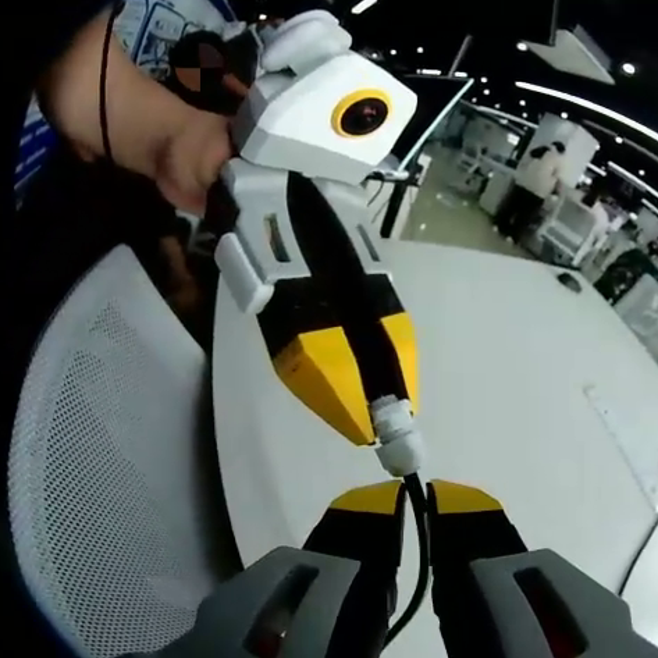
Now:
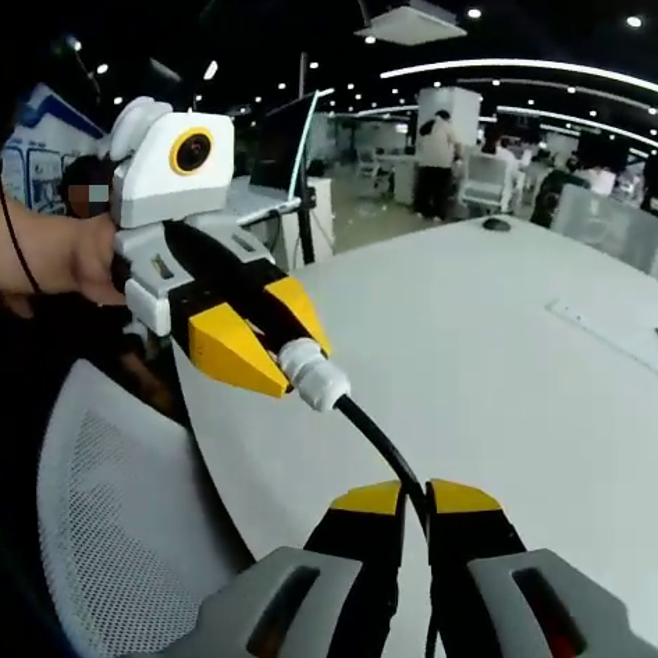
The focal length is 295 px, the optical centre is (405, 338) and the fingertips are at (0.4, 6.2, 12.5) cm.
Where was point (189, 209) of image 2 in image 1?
[325, 171]
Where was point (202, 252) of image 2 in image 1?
[325, 237]
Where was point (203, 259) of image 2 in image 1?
[325, 248]
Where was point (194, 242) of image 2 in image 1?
[318, 218]
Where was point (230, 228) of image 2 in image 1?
[358, 214]
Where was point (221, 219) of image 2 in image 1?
[352, 196]
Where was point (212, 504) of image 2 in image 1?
[204, 444]
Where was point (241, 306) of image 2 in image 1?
[353, 335]
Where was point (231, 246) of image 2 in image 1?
[356, 242]
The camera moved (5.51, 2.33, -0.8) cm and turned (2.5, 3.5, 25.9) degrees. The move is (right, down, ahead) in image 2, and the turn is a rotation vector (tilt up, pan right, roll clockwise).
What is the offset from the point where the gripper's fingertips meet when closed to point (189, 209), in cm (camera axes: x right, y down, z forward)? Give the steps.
Match in image 1: (325, 171)
Lens distortion: too large to triangulate
Depth by eye ≈ 13.1 cm
Right of the camera ≈ -13.2 cm
Down from the camera ≈ -7.9 cm
Offset = (right, down, depth) - fingertips = (-13.2, -7.9, 13.1) - (0.4, 6.2, 12.5) = (-13.6, -14.1, 0.6) cm
Is that point where the fingertips would close? no
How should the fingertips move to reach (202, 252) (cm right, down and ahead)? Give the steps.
Match in image 1: (325, 237)
Lens distortion: too large to triangulate
Depth by eye ≈ 13.5 cm
Right of the camera ≈ -11.7 cm
Down from the camera ≈ -5.0 cm
Offset = (right, down, depth) - fingertips = (-11.7, -5.0, 13.5) - (0.4, 6.2, 12.5) = (-12.1, -11.2, 1.0) cm
Is that point where the fingertips would close? no
